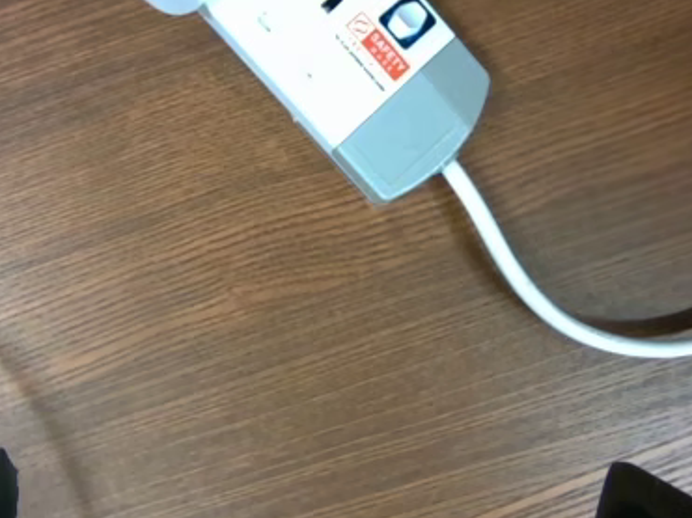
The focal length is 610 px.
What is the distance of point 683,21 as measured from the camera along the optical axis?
10.31 inches

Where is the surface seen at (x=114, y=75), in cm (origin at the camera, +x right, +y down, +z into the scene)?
(-9.2, -7.3, 23.7)

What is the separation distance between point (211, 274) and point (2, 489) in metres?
0.16

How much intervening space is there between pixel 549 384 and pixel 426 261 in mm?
77

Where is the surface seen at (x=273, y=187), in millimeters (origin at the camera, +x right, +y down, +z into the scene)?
(-30, -29, 247)

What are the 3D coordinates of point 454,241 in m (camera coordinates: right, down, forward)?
(0.045, -0.007, 0.257)

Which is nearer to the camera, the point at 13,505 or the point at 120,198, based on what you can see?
the point at 13,505

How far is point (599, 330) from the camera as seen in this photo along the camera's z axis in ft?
0.83

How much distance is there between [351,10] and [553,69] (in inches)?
3.62

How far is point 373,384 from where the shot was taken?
0.26 meters

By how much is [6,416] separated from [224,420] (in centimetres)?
9.0

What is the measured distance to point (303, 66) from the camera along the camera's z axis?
8.65 inches

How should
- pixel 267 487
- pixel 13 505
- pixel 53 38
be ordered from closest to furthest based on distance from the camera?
pixel 13 505
pixel 53 38
pixel 267 487

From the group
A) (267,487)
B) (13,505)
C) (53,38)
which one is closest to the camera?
(13,505)

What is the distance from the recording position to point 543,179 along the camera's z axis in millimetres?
259

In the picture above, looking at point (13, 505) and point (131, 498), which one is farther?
point (131, 498)

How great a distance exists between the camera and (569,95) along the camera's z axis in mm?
258

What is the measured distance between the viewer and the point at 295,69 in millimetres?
220

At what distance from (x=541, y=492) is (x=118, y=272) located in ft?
0.67

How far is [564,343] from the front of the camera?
0.872 ft

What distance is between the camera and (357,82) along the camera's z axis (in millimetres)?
221

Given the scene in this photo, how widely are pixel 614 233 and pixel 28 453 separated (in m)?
0.26
